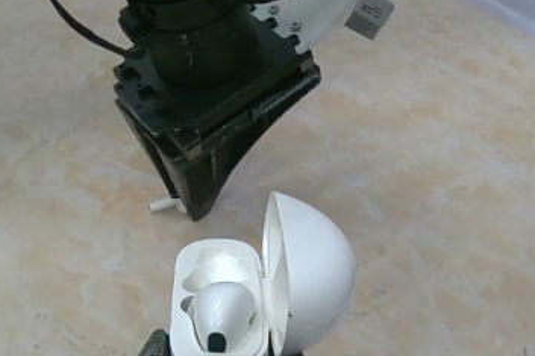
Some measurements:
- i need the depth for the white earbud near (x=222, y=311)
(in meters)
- ~0.12 m
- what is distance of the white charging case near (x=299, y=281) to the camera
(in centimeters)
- ~12 cm
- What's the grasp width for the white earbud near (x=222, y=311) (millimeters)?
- ~13 mm
